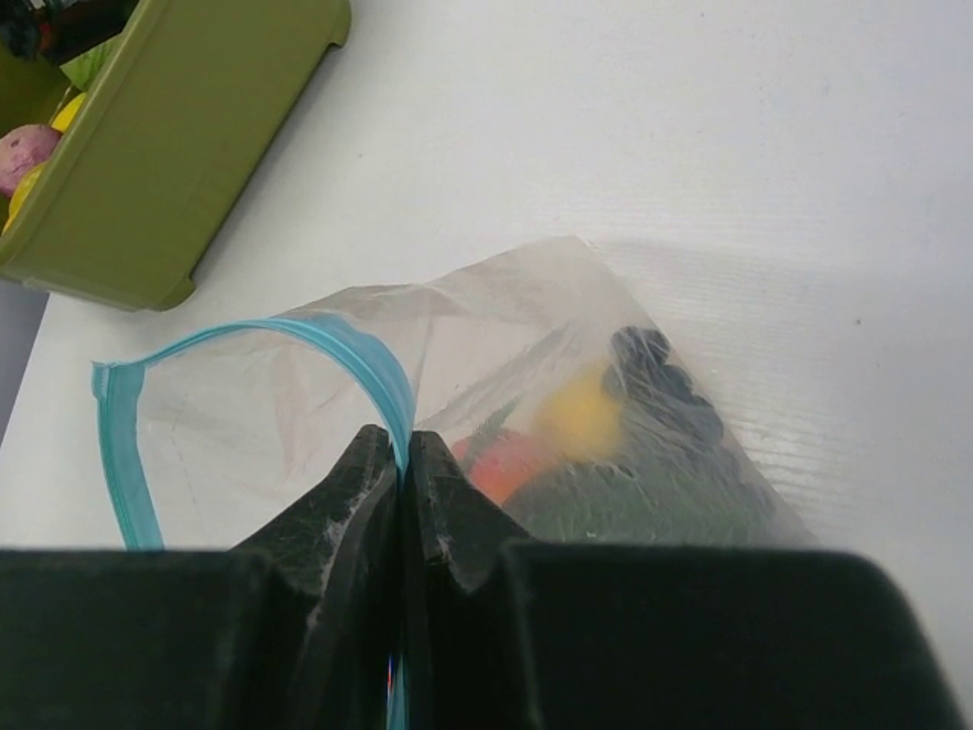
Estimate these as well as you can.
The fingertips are 25 cm off the table.
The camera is 37 cm above the table.
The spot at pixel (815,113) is 0 cm above the table.
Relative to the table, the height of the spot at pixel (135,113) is 14 cm.
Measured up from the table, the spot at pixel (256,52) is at 7 cm.
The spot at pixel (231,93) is 8 cm above the table.
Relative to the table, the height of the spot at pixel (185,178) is 7 cm.
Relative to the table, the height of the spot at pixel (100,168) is 14 cm.
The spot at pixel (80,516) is 0 cm above the table.
